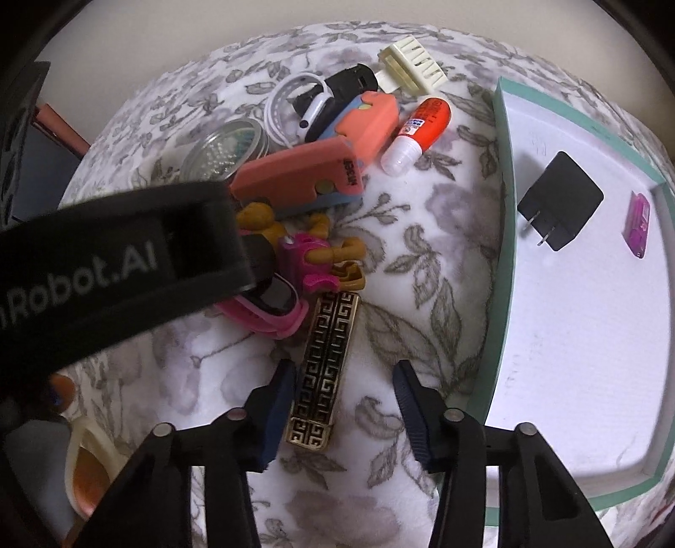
1. Could you estimate how far the watch located at (x=274, y=312) is from the camera? (Unit: metres) Roughly is fine.
Roughly 0.11 m from the viewpoint.
2. How far does the black-and-gold patterned bar located at (x=325, y=367) lie from the point of view of this shot? (Unit: metres) Roughly is fine.
0.12 m.
3. Give me the range from the camera to the teal-rimmed white tray located at (x=502, y=253). (Unit: metres) Roughly is fine.
Maybe 0.11 m.
4. Find the distance between pixel (x=345, y=151) and the camera. (Unit: metres) Roughly is fine.
Approximately 0.11 m.
5. Does the orange glue stick located at (x=418, y=131) sit beyond the 0.27 m mark from the camera?
no
6. Not the pixel distance, the real one: how far is the black-and-gold patterned bar located at (x=325, y=367) from the teal-rimmed white tray located at (x=502, y=253)? (Unit: metres) Roughly is fine.
roughly 0.11 m
7. depth of pixel (x=407, y=342)
(Unit: metres) Roughly is fine.
Depth: 0.13 m.
